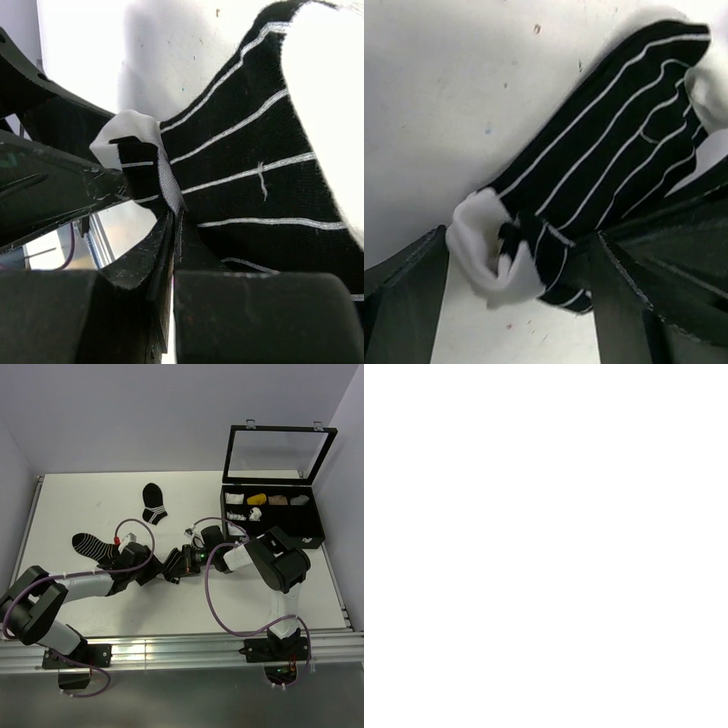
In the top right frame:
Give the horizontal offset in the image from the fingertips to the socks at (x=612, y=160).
right by 3.9cm
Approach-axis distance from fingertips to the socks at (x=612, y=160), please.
roughly 4.5cm
